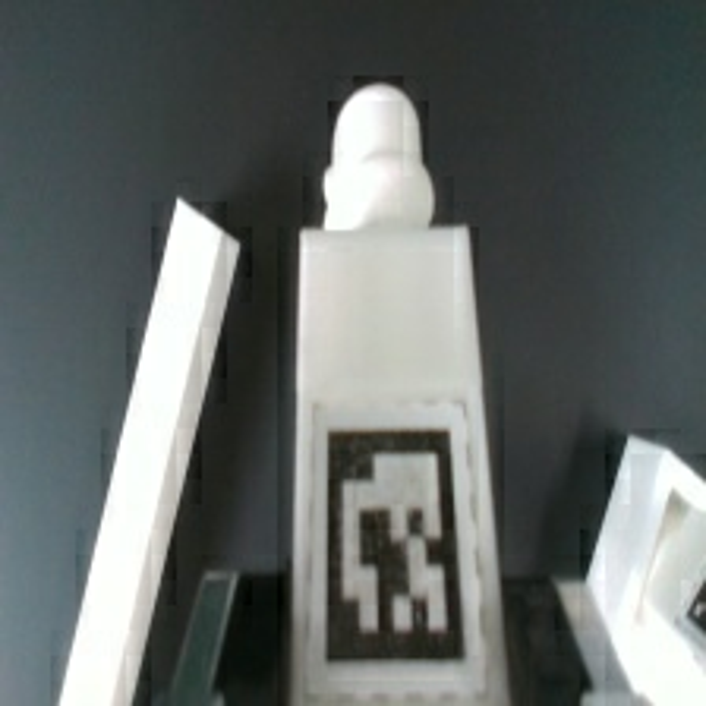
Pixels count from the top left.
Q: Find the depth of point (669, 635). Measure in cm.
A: 19.3
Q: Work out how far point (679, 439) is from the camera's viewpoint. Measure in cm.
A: 23.4
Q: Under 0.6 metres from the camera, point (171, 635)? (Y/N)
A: Y.
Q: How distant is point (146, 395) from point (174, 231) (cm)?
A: 4.0
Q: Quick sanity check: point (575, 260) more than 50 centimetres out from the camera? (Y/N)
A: N.
